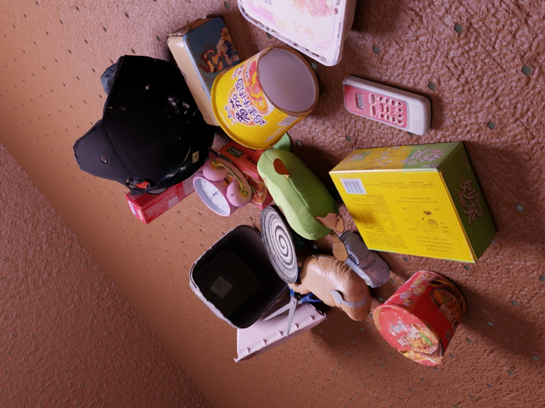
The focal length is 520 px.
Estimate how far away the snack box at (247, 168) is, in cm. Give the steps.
Edges: (231, 141), (272, 201)
Real size ≈ 14.7 cm
Apparent size = √((272 − 231)² + (201 − 141)²) = 73 px
Distance from the camera = focal length × real size / apparent size = 520 × 14.7 / 73 = 104.7 cm
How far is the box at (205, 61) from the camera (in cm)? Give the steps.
Edges: (172, 32), (218, 125)
Real size ≈ 17.4 cm
Apparent size = √((218 − 172)² + (125 − 32)²) = 104 px
Distance from the camera = focal length × real size / apparent size = 520 × 17.4 / 104 = 87.0 cm
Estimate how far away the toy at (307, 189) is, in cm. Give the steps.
Edges: (269, 148), (343, 260)
Real size ≈ 23.1 cm
Apparent size = √((343 − 269)² + (260 − 148)²) = 134 px
Distance from the camera = focal length × real size / apparent size = 520 × 23.1 / 134 = 89.6 cm
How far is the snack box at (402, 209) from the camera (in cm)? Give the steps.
Edges: (342, 200), (486, 200)
Real size ≈ 21.0 cm
Apparent size = 486 − 342 = 144 px
Distance from the camera = focal length × real size / apparent size = 520 × 21.0 / 144 = 75.8 cm
